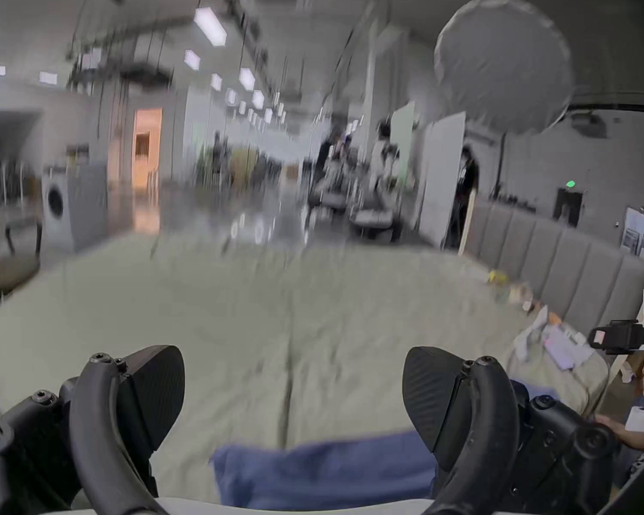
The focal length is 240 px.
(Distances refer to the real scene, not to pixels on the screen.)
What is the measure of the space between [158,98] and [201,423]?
8.074 m

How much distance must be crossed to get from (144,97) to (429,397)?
8.381m

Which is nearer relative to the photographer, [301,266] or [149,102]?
[301,266]

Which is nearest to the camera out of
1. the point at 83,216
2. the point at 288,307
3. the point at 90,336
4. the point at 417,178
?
the point at 90,336

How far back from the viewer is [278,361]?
496mm

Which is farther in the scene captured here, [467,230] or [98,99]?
[98,99]

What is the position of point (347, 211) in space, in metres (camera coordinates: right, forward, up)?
(0.451, 4.259, 0.801)

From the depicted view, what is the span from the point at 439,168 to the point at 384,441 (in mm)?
3466

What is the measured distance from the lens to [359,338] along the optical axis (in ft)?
1.993

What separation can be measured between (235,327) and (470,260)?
1281 mm

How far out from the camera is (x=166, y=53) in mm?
4391

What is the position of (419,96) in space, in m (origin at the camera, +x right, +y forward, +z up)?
(2.808, 5.419, 4.289)

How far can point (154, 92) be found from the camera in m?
4.828

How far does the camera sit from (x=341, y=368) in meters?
0.502

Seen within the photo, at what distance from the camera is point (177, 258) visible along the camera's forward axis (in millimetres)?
907

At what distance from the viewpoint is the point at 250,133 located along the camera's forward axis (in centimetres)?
643.9

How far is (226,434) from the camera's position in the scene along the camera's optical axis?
309mm

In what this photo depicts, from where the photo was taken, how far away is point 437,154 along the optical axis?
307.4 cm

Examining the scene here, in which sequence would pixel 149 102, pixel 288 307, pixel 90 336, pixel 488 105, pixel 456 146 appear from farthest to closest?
pixel 149 102, pixel 456 146, pixel 488 105, pixel 288 307, pixel 90 336

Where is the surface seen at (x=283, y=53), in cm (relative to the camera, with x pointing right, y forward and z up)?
(-102.3, 569.4, 624.3)

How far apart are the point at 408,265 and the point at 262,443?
3.335 ft

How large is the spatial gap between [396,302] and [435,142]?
10.625 ft

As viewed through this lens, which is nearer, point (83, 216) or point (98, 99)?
point (83, 216)
